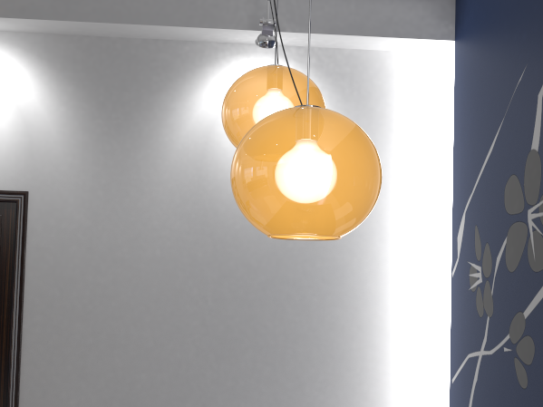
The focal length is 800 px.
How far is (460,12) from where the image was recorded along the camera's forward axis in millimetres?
5675

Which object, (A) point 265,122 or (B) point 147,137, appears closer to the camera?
(A) point 265,122

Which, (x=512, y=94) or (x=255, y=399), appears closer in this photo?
(x=512, y=94)

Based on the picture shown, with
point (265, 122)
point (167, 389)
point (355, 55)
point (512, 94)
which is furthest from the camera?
point (355, 55)

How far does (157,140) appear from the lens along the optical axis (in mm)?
5779

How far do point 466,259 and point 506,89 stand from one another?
1161 mm

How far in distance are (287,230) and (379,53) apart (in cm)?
441

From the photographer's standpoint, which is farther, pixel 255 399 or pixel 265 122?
pixel 255 399

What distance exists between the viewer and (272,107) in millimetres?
2587

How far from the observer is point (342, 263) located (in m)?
5.81

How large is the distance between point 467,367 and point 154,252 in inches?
89.4

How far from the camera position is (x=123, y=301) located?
18.5 ft

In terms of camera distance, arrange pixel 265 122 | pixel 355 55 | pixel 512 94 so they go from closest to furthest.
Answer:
pixel 265 122, pixel 512 94, pixel 355 55

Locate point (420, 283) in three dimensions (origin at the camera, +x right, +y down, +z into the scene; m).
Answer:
(1.08, 0.58, 5.85)

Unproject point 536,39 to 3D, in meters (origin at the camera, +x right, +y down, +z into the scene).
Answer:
(1.41, -0.87, 4.37)

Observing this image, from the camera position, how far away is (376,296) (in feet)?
19.1

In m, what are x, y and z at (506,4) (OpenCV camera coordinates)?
(1.37, -1.17, 4.83)

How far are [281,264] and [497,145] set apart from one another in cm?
175

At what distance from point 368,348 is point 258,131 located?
13.7 ft

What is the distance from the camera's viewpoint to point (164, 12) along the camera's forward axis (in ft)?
18.3

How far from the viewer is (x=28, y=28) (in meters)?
5.68

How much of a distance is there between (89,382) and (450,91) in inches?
133

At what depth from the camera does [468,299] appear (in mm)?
5213
